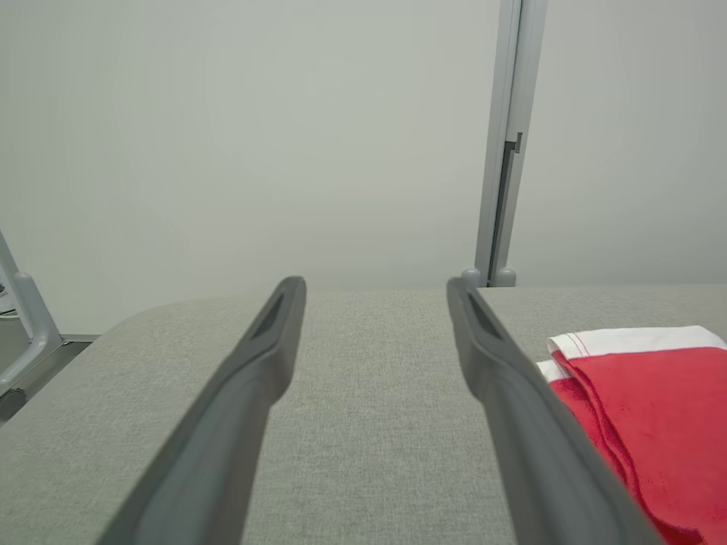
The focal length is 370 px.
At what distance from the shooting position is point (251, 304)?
0.463 metres

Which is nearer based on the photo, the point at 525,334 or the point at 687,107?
the point at 525,334

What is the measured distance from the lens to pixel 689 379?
0.211 metres

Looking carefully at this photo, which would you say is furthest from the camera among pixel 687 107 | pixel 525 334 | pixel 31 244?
pixel 31 244

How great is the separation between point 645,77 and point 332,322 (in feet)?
2.073

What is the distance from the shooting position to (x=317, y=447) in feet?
0.847

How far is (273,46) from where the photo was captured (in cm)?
58.5

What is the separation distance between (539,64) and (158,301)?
2.917 ft

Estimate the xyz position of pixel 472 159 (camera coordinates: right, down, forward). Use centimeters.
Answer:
(19.5, -20.2, 63.9)

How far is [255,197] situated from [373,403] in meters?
0.537

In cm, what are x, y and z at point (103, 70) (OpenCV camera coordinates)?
(-44.1, -34.3, 62.7)

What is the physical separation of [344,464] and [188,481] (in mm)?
212

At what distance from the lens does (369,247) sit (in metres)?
0.741

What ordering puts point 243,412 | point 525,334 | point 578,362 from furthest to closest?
1. point 525,334
2. point 578,362
3. point 243,412

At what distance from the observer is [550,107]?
58.6 cm

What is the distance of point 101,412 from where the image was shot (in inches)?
12.26

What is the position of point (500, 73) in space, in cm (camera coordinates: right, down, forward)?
(22.1, -32.4, 57.1)

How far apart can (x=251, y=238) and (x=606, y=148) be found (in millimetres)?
681

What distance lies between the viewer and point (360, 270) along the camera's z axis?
2.524 feet

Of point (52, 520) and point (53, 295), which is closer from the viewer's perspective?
point (52, 520)

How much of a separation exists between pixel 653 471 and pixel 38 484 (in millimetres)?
373

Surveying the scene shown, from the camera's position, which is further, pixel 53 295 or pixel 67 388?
pixel 53 295

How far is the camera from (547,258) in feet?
2.359
